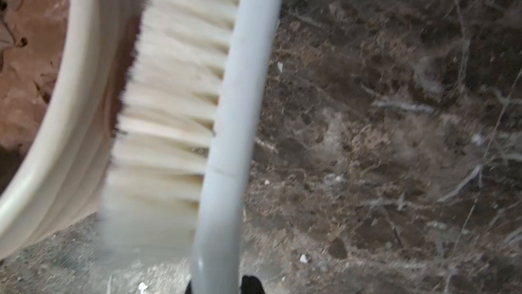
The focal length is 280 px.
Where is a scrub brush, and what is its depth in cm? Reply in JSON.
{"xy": [187, 120], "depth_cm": 7.1}
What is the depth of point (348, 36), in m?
0.242
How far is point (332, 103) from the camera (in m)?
0.242
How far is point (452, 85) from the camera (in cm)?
23.1
